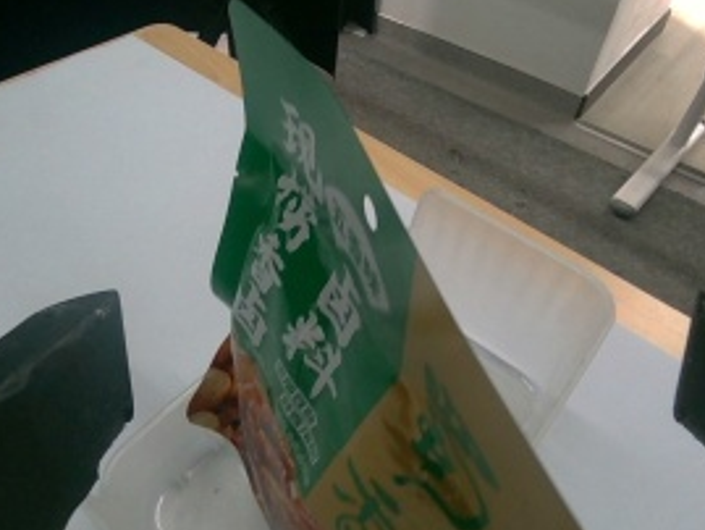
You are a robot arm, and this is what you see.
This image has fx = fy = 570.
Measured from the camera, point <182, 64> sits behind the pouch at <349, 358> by 0.4 metres.
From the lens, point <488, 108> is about 1.7 metres away.
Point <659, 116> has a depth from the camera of 1.7 metres.
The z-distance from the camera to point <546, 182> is 1.5 metres.
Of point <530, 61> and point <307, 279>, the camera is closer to point <307, 279>.
